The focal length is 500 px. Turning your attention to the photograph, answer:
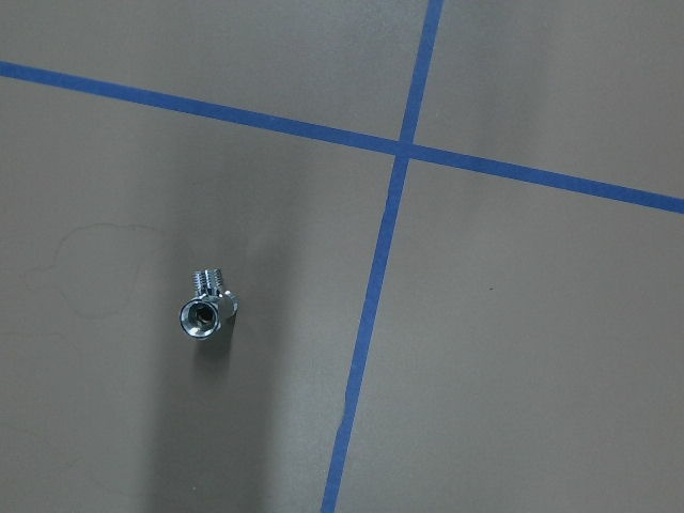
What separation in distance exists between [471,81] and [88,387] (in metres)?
0.35

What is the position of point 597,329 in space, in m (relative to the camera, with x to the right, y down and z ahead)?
(0.184, 0.053, 0.353)

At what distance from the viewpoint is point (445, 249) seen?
351 millimetres

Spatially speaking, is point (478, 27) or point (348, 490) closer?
point (478, 27)

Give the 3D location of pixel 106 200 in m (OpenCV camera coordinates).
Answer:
(-0.166, -0.040, 0.351)

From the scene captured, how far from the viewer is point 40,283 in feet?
1.17

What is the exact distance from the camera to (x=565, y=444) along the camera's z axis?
359 mm

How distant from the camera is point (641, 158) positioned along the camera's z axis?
345 mm

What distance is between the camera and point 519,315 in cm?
35.3

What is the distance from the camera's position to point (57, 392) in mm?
360

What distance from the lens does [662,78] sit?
34.2cm

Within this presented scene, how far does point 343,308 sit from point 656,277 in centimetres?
22.3

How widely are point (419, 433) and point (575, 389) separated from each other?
117mm

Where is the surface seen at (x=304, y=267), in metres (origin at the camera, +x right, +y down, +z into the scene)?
(-0.026, 0.008, 0.353)

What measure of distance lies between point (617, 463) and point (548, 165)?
22.2 centimetres

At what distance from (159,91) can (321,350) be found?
0.704 feet

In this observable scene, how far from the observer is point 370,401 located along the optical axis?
14.10 inches

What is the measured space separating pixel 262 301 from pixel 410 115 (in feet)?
0.55

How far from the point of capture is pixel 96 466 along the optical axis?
1.193 feet
